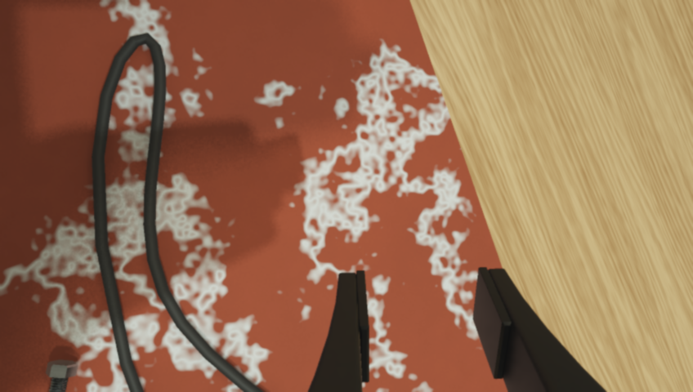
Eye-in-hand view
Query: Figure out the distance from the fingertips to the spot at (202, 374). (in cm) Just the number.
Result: 13.4
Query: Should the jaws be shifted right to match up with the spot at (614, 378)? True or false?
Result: True.
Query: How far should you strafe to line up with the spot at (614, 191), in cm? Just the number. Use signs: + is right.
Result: 12.8
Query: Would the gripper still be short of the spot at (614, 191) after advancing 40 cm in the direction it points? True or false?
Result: False.
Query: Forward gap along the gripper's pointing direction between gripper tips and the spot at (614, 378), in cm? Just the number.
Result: 9.7
